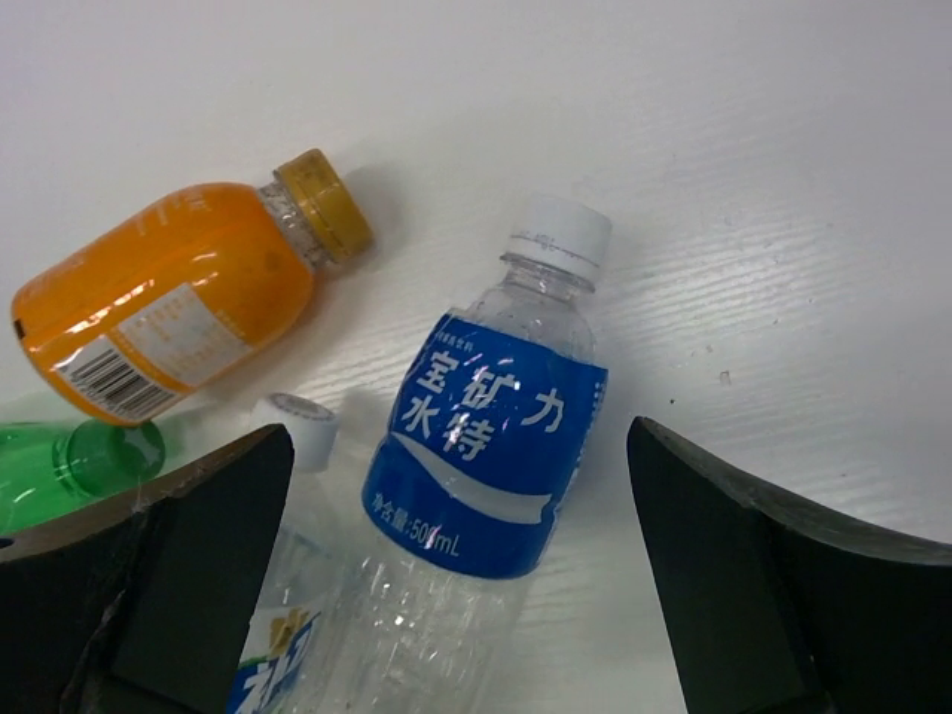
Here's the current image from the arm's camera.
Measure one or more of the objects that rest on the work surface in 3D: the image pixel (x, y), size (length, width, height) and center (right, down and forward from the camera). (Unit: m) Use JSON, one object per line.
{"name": "orange bottle", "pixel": [183, 292], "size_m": [0.110, 0.054, 0.073], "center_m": [-0.091, -0.027, 0.215]}

